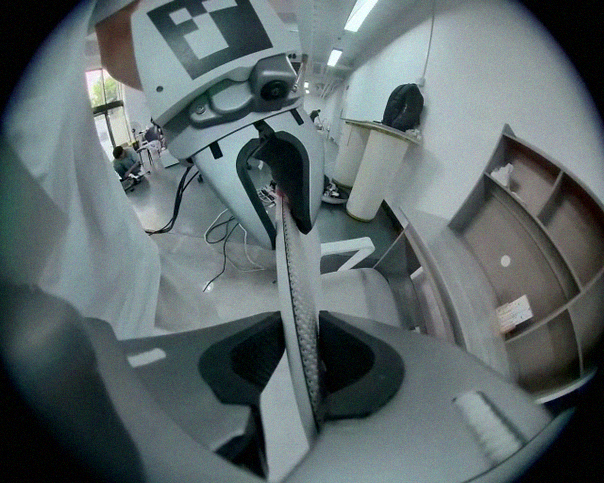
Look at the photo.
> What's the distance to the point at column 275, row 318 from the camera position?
91 mm
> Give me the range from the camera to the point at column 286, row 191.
134 mm
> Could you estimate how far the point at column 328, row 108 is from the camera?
4307 mm
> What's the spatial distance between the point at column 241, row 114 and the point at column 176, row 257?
1492 mm
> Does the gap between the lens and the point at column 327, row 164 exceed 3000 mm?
no
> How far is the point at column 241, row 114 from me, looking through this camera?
68 mm
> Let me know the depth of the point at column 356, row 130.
1210 mm
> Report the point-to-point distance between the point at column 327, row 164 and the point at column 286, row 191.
2491 mm
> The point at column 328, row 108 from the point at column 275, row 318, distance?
6739 mm
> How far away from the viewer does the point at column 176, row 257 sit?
1050 mm
